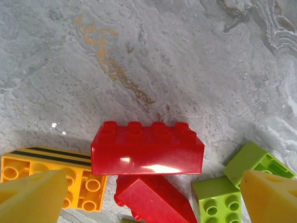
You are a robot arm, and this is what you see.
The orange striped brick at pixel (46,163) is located 6.7 cm from the end effector's fingertips.
